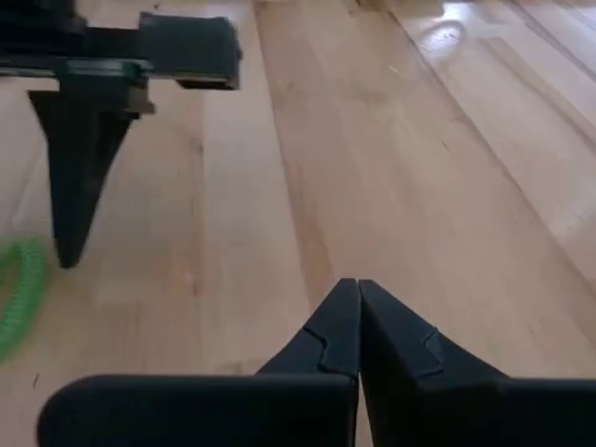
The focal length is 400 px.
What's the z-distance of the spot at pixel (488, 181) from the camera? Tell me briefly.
Somewhere near 23.7 cm.
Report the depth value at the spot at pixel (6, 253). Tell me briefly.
19.1 cm.
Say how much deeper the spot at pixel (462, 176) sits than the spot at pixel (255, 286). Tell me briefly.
It's 5.3 cm farther away.
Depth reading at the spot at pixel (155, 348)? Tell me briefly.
16.5 cm.
